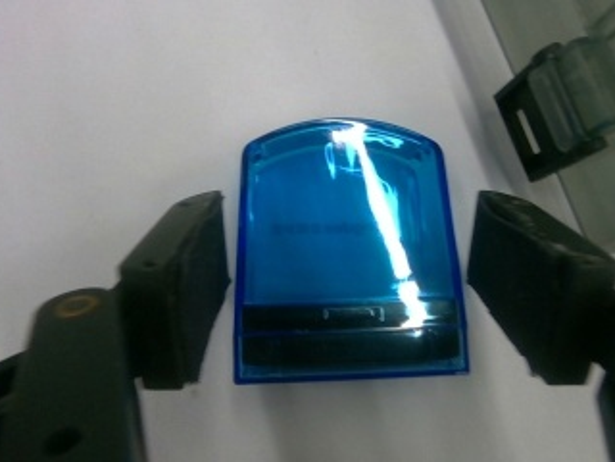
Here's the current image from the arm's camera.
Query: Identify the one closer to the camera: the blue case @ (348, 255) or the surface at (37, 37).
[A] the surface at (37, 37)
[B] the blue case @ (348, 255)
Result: [B] the blue case @ (348, 255)
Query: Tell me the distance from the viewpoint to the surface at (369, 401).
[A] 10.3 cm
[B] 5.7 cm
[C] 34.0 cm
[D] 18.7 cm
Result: [A] 10.3 cm
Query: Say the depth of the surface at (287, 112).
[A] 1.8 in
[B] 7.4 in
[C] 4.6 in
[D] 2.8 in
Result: [C] 4.6 in
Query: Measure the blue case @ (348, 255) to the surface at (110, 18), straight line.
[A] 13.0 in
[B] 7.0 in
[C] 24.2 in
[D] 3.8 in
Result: [D] 3.8 in
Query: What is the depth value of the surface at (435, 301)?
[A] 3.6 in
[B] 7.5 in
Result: [A] 3.6 in
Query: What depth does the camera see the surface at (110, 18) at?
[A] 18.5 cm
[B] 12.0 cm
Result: [B] 12.0 cm
